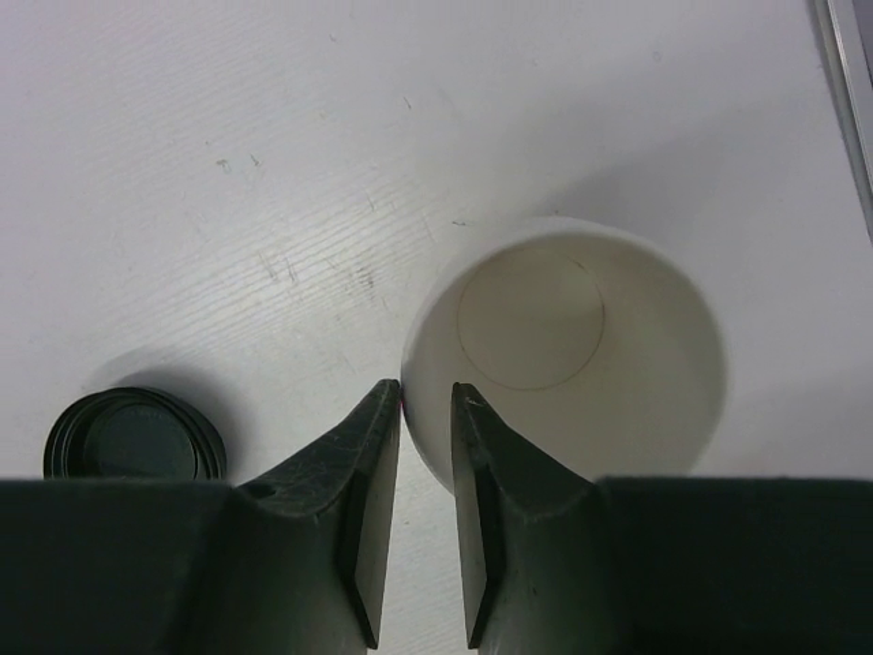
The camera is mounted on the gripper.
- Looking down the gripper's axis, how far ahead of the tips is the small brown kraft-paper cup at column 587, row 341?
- approx. 5.4 cm
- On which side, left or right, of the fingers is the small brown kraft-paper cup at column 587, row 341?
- right
